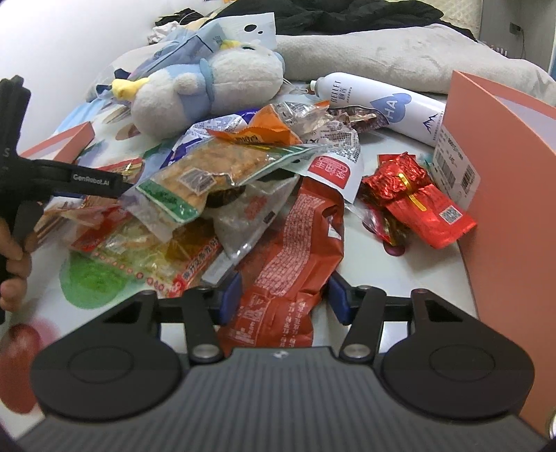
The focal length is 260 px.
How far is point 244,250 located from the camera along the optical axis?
18.0 cm

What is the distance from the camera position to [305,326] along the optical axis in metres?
0.114

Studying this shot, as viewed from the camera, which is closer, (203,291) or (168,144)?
(203,291)

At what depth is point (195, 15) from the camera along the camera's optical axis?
1.364m

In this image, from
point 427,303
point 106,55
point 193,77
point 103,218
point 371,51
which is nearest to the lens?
point 427,303

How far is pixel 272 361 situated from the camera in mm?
53

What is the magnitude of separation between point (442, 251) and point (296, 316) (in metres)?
0.138

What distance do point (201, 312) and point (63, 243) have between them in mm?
245

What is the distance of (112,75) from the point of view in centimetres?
33.1

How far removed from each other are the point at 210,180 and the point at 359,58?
0.373 m

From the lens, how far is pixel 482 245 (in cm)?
14.3

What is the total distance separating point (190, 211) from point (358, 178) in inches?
5.53

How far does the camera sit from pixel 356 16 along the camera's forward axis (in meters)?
0.485

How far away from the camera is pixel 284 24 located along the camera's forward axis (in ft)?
1.546

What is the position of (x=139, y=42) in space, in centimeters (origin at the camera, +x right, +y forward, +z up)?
(-93.2, 120.0, 112.7)

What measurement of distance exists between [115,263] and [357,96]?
1.066 ft

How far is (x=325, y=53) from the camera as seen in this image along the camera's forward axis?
0.384m

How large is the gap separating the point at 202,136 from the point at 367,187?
0.191 metres

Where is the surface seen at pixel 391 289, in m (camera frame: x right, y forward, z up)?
(0.075, 0.161, -0.051)

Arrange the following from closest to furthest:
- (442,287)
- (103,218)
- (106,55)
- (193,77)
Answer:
(442,287) → (103,218) → (193,77) → (106,55)

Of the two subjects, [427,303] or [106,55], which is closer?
[427,303]

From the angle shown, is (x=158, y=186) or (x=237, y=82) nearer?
(x=158, y=186)

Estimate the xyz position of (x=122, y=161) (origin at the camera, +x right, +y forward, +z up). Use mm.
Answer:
(-219, 298, 74)
